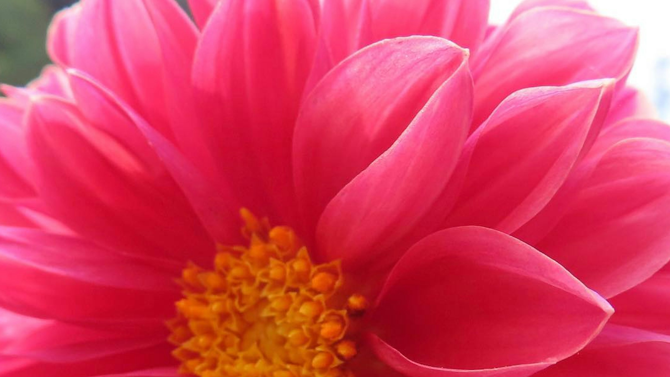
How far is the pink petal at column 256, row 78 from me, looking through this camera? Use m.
About 0.128 meters.

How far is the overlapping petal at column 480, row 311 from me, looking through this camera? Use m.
About 0.127 meters.

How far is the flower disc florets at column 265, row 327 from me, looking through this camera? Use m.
About 0.143 meters.

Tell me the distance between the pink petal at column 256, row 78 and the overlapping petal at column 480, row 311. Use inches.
About 1.4 inches.

